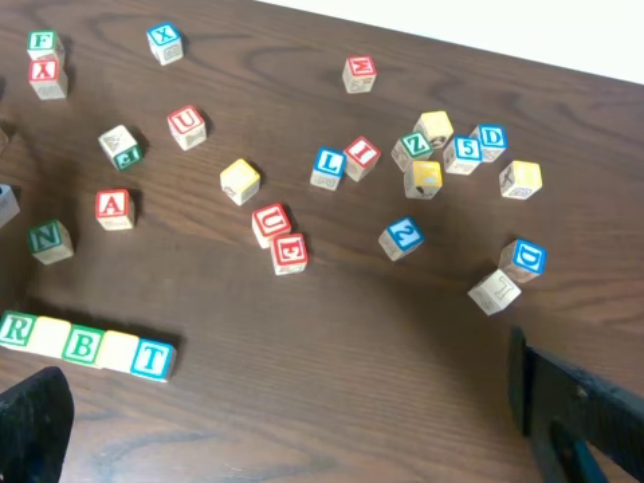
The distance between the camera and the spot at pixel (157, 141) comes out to 47.4 cm.
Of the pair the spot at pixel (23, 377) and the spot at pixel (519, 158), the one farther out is the spot at pixel (519, 158).
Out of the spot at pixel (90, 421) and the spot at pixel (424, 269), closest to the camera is the spot at pixel (90, 421).
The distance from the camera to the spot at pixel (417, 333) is 44.2 cm.
